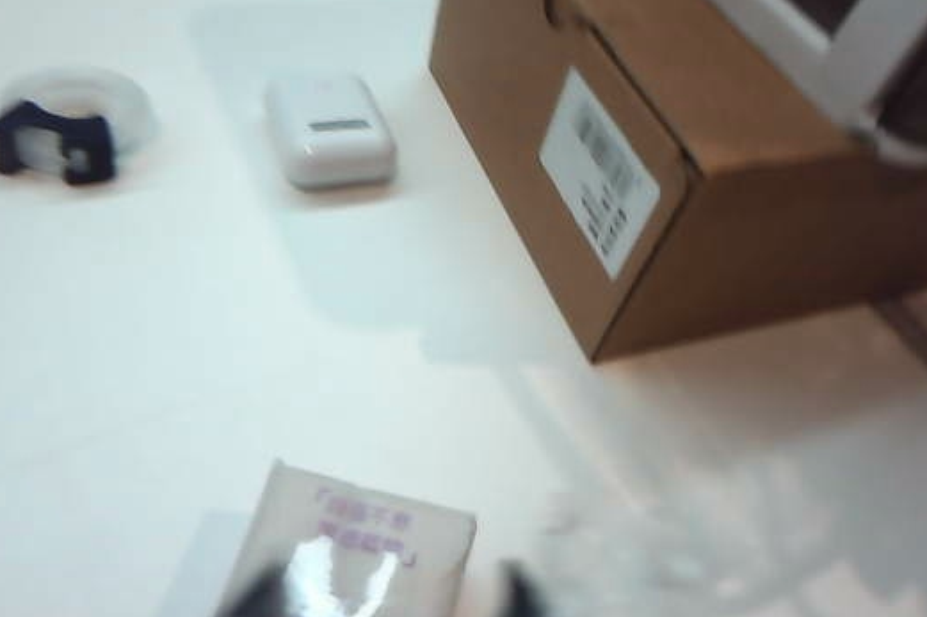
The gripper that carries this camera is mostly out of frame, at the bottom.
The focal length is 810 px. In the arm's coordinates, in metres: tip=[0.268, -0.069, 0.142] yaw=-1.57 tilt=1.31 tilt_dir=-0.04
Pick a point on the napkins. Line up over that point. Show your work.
Napkins: at (351, 587)
Going straight down, the gripper lands: below the image
Gap right in the image ≈ -0.004 m
Gap up in the image ≈ 0.035 m
Image right, in the arm's axes = (cos(yaw), sin(yaw)) = (cos(-1.57), sin(-1.57)) = (0.001, -1.000)
Image up, in the arm's axes = (-sin(yaw), cos(yaw)) = (1.000, 0.001)
Move = gap right × image right + gap up × image up = -0.004 × (0.001, -1.000) + 0.035 × (1.000, 0.001) = (0.035, 0.004) m
Target = tip + move = (0.268, -0.069) + (0.035, 0.004) = (0.303, -0.065) m
Length of the move = √(0.035² + 0.004²) = 0.035 m
Lined up already (within 0.02 m)? 0.035 ≥ 0.02, so no
